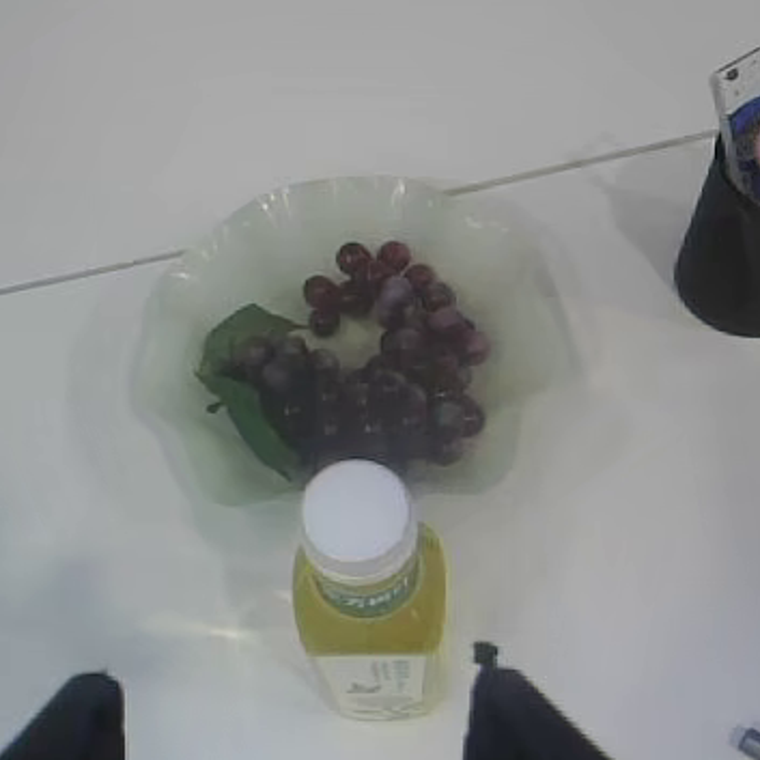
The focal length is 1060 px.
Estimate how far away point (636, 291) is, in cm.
61.3
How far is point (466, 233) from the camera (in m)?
0.602
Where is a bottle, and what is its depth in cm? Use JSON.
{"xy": [369, 595], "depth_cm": 37.8}
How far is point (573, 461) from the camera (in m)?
0.573
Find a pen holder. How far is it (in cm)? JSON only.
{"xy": [756, 268], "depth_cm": 53.9}
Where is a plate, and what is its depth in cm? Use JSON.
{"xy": [283, 240], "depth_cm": 61.7}
